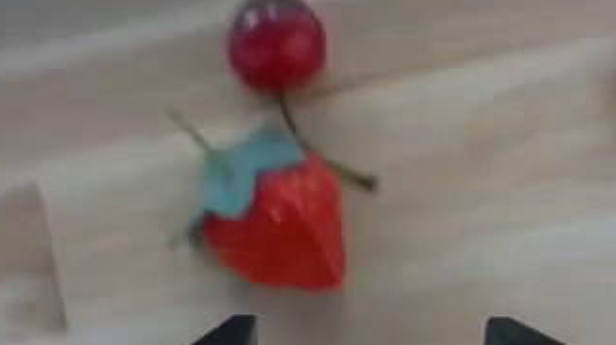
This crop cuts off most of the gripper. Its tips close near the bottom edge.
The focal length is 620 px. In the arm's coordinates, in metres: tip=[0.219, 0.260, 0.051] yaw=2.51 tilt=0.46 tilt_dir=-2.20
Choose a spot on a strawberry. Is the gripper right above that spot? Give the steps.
Strawberry: at (279, 227)
Spot straight below the gripper: (357, 332)
Gap right in the picture ≈ -0.018 m
Gap up in the picture ≈ 0.023 m
Picture right, in the arm's axes = (cos(yaw), sin(yaw)) = (cos(2.51), sin(2.51)) = (-0.807, 0.590)
Picture up, in the arm's axes = (-sin(yaw), cos(yaw)) = (-0.590, -0.807)
Move = gap right × picture right + gap up × picture up = -0.018 × (-0.807, 0.590) + 0.023 × (-0.590, -0.807) = (0.001, -0.029) m
Goal = tip + move = (0.219, 0.260) + (0.001, -0.029) = (0.220, 0.231) m
Distance to move = √(0.001² + (-0.029)²) = 0.029 m
Lined up (within 0.02 m)? 0.029 ≥ 0.02, so no
